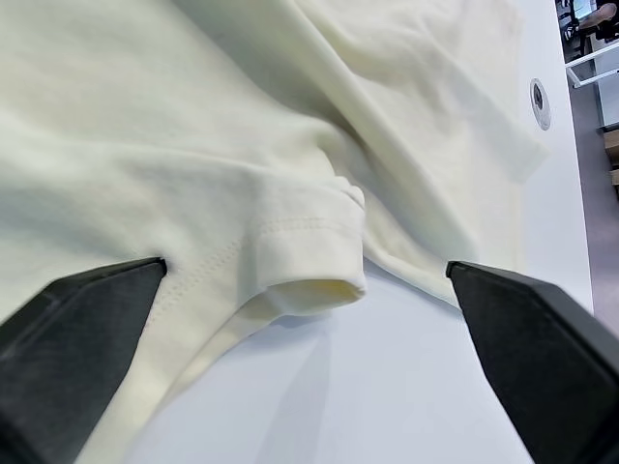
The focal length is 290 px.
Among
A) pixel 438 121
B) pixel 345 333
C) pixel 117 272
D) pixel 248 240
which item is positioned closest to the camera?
pixel 117 272

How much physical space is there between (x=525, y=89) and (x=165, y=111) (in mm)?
382

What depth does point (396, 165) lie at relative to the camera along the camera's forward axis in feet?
0.513

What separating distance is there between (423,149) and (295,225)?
4.94 inches

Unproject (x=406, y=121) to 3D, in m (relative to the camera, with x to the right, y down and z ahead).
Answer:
(0.059, -0.077, 0.177)

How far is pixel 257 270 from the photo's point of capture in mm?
99

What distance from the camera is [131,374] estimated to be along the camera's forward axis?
9.2 centimetres

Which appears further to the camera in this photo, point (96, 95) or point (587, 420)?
point (96, 95)

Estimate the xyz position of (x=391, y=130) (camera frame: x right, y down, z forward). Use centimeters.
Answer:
(4.1, -5.9, 14.8)

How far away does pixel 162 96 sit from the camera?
0.343 feet

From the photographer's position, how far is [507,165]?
26.5cm

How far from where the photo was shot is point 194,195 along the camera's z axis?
97 mm

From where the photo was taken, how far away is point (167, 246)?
9.5 centimetres

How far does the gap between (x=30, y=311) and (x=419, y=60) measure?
0.688ft

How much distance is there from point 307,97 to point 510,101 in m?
0.264

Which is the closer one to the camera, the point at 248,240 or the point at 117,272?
the point at 117,272

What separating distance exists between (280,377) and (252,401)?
0.044 feet

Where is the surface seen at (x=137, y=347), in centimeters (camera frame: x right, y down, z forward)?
(-5.6, 3.2, 9.6)

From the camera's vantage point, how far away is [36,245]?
78mm

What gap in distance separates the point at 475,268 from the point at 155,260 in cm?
9.7

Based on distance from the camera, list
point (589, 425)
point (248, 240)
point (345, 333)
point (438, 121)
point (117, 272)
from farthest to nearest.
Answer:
point (438, 121), point (345, 333), point (248, 240), point (117, 272), point (589, 425)

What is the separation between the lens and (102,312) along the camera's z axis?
0.071m

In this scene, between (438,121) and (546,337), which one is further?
(438,121)
